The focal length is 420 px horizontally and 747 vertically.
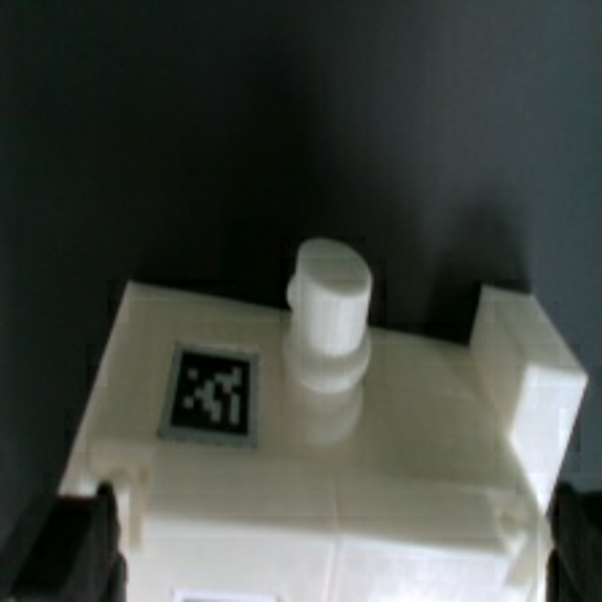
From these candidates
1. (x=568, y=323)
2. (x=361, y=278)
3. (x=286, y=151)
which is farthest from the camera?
(x=568, y=323)

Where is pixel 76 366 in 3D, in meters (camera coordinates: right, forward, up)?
(-0.079, 0.147, -0.014)

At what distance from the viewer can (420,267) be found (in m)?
0.149

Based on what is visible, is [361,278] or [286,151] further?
[286,151]

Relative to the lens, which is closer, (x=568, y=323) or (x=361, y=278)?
(x=361, y=278)

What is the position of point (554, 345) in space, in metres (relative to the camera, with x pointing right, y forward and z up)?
(0.080, 0.137, -0.009)

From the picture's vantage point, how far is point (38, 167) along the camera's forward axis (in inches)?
5.06

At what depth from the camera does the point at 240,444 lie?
0.358 ft

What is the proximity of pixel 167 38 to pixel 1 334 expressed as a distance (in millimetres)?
81

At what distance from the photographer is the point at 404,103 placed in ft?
0.438

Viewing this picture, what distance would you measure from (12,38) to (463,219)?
0.142 m

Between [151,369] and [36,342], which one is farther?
[36,342]

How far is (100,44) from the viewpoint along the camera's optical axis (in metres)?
0.121

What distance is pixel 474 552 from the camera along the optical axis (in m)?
0.106

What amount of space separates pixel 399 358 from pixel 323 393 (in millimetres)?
44

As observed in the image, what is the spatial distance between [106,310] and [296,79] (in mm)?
77

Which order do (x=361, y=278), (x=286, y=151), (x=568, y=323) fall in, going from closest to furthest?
(x=361, y=278), (x=286, y=151), (x=568, y=323)

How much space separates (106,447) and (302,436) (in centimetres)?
4.8

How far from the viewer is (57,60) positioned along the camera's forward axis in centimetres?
12.1

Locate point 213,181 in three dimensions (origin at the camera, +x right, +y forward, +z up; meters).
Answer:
(-0.029, 0.135, 0.020)

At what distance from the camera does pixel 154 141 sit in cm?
13.0

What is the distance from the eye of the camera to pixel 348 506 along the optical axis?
10.4 centimetres

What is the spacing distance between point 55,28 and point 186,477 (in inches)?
3.17
